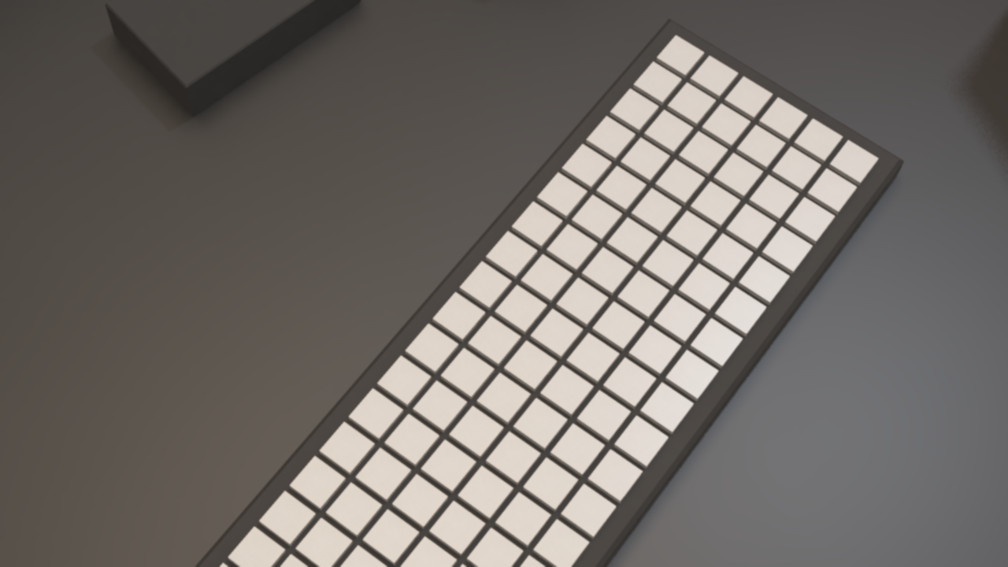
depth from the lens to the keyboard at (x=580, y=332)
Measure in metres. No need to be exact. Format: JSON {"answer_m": 0.72}
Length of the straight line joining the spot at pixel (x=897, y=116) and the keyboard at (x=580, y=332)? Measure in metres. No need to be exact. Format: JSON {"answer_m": 0.20}
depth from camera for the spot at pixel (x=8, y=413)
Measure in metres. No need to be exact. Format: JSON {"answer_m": 0.71}
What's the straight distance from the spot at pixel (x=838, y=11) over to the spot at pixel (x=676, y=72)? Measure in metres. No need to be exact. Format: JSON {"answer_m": 0.10}
